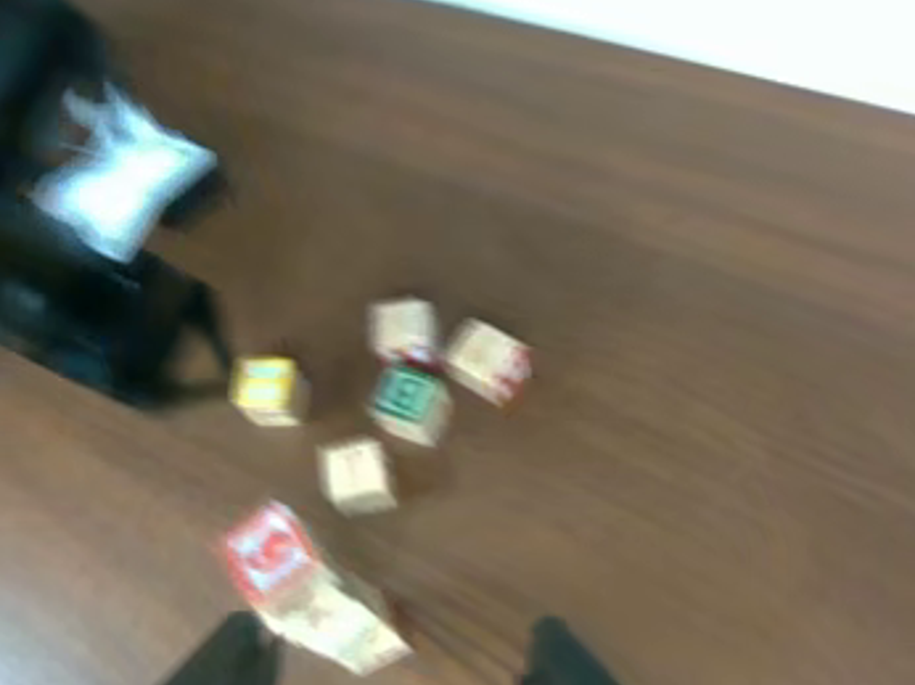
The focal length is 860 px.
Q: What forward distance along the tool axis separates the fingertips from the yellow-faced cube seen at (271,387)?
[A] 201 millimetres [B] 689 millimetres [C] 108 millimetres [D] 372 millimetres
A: [D] 372 millimetres
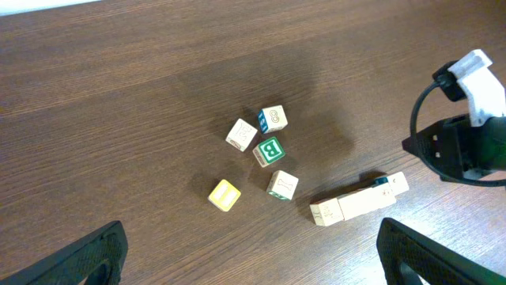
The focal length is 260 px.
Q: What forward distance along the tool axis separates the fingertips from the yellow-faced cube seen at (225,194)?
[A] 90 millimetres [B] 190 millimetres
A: [B] 190 millimetres
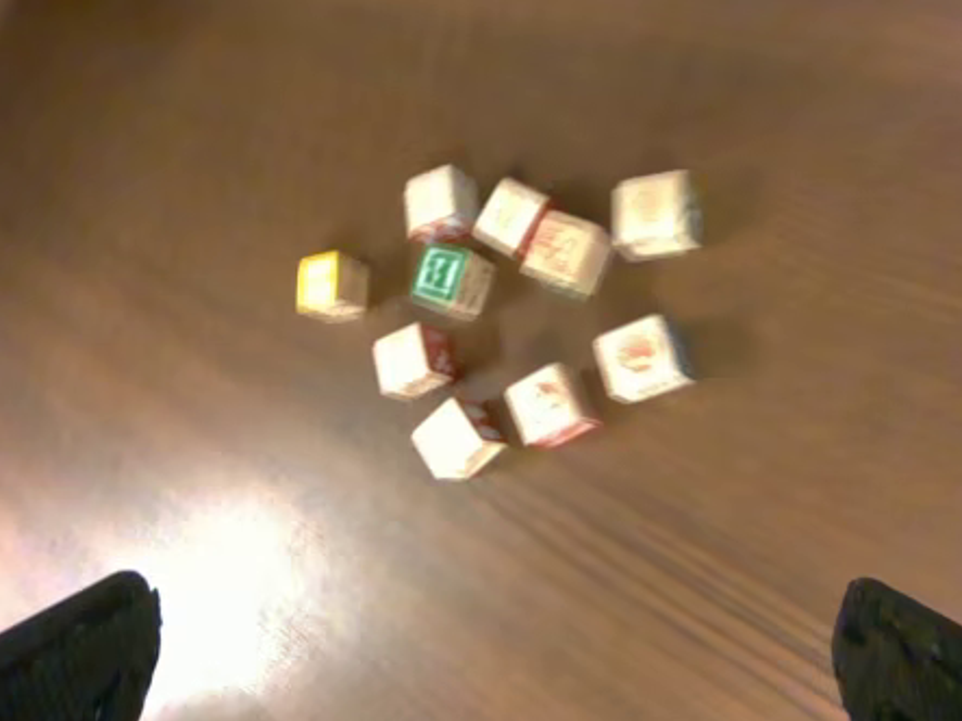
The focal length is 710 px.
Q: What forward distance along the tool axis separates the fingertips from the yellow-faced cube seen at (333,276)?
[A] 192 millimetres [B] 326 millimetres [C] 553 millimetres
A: [B] 326 millimetres
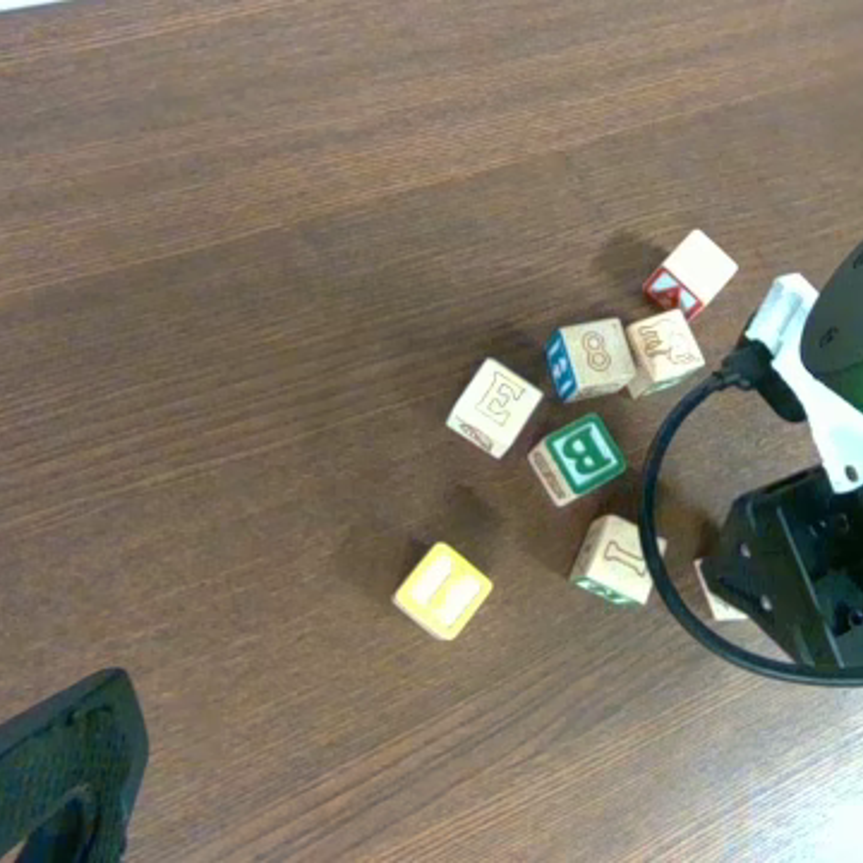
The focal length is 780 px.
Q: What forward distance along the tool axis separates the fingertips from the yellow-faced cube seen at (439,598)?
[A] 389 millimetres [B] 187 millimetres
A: [B] 187 millimetres
